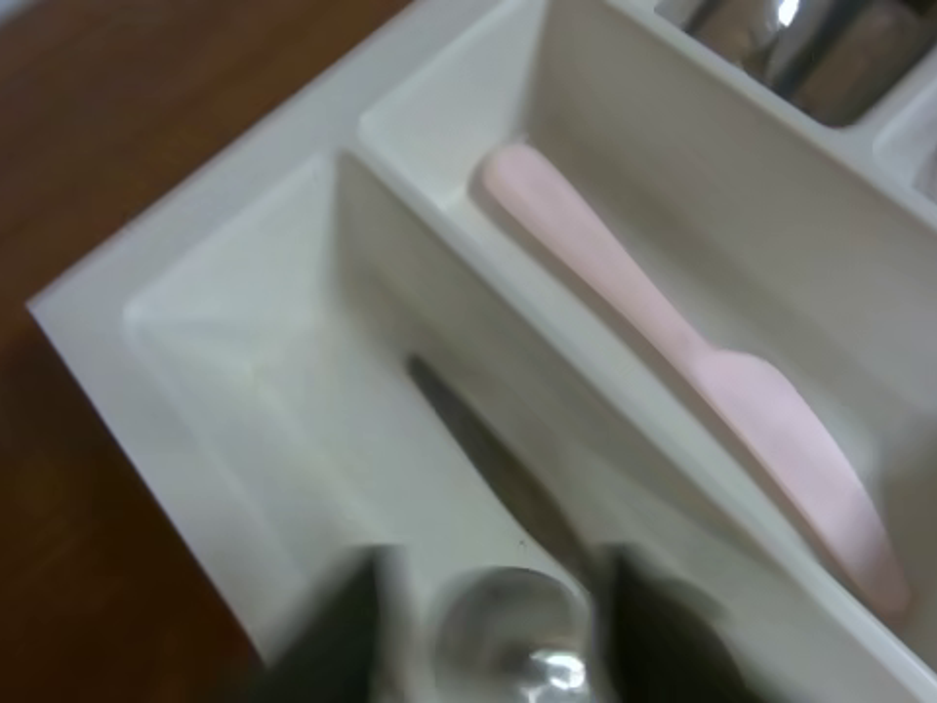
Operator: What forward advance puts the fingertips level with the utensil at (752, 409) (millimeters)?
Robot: 81
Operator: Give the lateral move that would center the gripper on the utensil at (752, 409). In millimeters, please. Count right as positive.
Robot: 71
